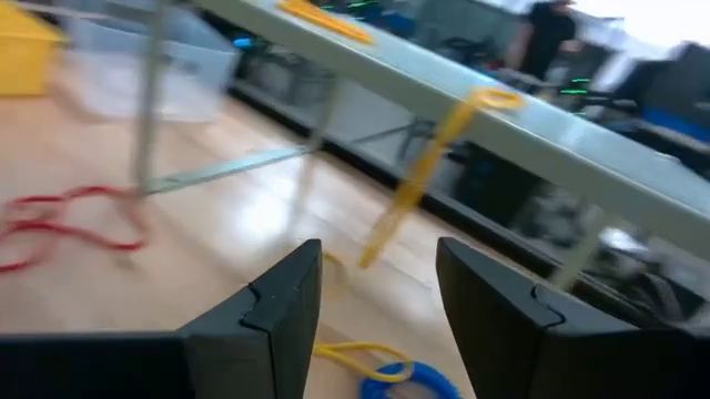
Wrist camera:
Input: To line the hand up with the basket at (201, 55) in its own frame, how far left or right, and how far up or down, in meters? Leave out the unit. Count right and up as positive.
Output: [-0.160, 0.061]
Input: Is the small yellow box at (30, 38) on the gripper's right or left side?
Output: left
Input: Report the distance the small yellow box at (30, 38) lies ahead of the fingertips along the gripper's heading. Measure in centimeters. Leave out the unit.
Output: 22.3
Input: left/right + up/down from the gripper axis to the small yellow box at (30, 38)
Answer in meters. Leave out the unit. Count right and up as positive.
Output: [-0.274, 0.074]
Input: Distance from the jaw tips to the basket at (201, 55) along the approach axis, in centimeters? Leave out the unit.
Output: 28.3
